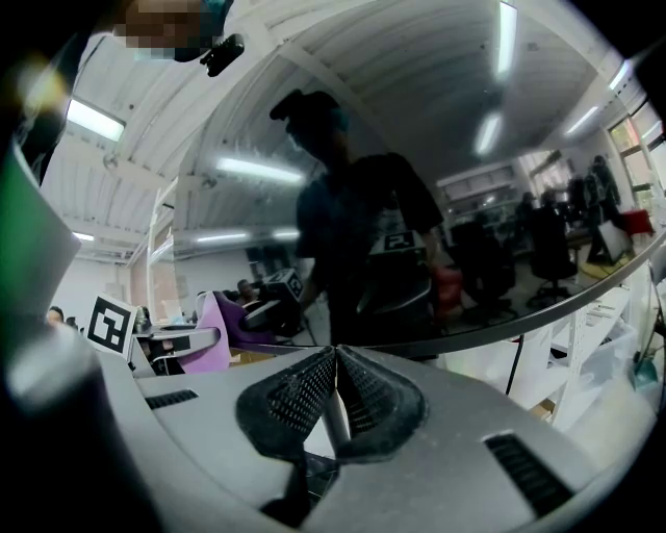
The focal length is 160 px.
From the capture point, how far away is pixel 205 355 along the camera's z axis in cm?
17.7

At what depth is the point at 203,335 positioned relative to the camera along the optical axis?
0.568ft

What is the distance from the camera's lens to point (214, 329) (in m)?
0.194

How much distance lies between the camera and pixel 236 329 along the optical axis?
245mm

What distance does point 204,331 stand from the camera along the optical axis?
17.7 cm
